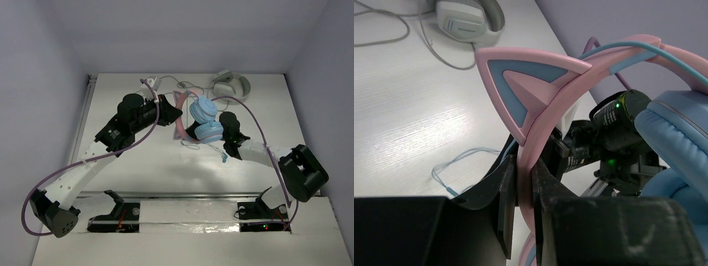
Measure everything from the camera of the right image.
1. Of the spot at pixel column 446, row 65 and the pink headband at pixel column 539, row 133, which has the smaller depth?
The closer one is the pink headband at pixel column 539, row 133.
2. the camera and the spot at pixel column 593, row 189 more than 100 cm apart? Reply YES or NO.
NO
